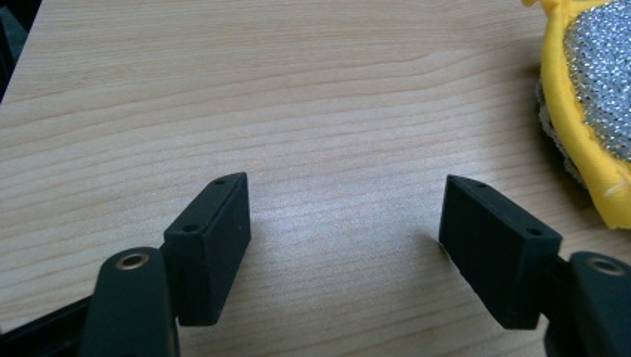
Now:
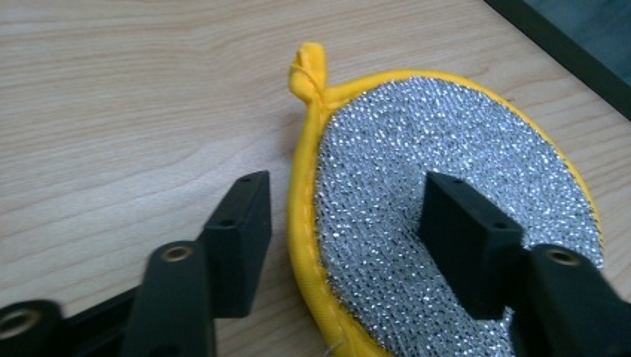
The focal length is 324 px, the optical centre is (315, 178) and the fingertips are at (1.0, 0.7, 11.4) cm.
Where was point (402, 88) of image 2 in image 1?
out of view
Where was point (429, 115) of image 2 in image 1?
out of view
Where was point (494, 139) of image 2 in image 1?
out of view
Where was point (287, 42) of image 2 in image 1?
out of view
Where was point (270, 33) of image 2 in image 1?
out of view
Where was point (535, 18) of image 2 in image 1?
out of view
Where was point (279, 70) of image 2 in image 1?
[488, 12]
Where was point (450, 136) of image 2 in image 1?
out of view
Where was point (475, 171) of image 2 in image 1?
out of view
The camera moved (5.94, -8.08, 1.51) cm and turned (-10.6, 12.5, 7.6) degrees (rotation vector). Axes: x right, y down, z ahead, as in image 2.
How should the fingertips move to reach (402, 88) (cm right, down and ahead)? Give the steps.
In image 1: out of view, so can't triangulate
Depth: about 12.6 cm
Right of the camera = (x - centre x) * depth / focal length = (402 - 315) * 12.6 / 324 = 3.4 cm
Down from the camera = (y - centre y) * depth / focal length = (88 - 178) * 12.6 / 324 = -3.5 cm
Offset = (right, down, depth) - fingertips = (3.4, -3.5, 12.6) - (1.0, 0.7, 11.4) = (2.4, -4.2, 1.2) cm
Between the fingers? no
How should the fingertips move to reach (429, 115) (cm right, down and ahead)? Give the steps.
In image 1: out of view, so can't triangulate
Depth: about 12.4 cm
Right of the camera = (x - centre x) * depth / focal length = (429 - 315) * 12.4 / 324 = 4.4 cm
Down from the camera = (y - centre y) * depth / focal length = (115 - 178) * 12.4 / 324 = -2.4 cm
Offset = (right, down, depth) - fingertips = (4.4, -2.4, 12.4) - (1.0, 0.7, 11.4) = (3.4, -3.1, 1.0) cm
Between the fingers? no
